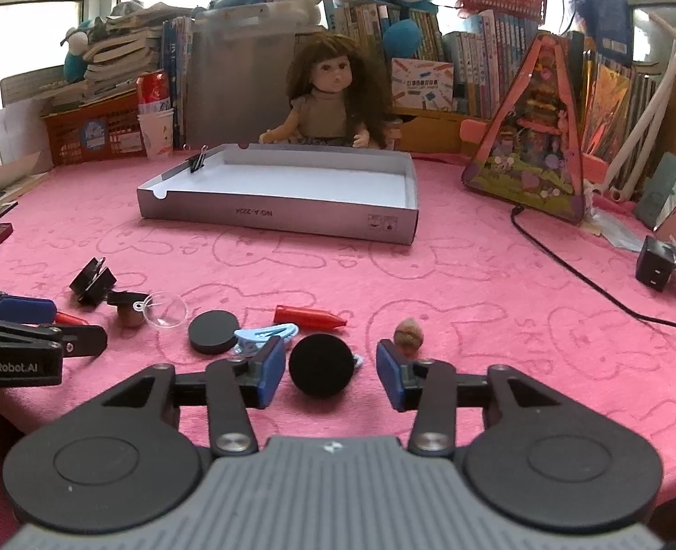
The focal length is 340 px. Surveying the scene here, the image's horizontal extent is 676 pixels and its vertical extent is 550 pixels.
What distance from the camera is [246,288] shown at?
0.247 meters

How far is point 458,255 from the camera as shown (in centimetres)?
29.9

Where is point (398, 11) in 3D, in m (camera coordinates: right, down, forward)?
(0.122, -0.516, 0.513)

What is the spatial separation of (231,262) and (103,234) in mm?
179

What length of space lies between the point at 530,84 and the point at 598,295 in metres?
0.282

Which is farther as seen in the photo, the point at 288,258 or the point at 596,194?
the point at 596,194

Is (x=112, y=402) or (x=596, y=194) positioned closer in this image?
(x=112, y=402)

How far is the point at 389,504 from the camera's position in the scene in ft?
0.140

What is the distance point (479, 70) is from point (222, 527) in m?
0.699

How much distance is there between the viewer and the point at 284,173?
477 mm

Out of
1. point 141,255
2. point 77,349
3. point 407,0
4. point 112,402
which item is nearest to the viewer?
point 112,402

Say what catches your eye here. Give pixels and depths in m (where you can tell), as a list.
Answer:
- black cable (589, 282)
- grey open box (274, 216): 0.314 m
- pink triangular toy house (534, 155): 0.384 m
- black adapter (655, 264)
- walnut (409, 335): 0.191 m
- doll (329, 100): 0.506 m

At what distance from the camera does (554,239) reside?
1.108ft

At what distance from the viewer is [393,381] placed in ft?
0.349

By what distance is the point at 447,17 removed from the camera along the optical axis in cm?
53.6

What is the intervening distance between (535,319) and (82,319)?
332 millimetres

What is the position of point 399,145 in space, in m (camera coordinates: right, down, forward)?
(0.114, -0.240, 0.593)

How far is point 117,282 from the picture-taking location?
0.240m
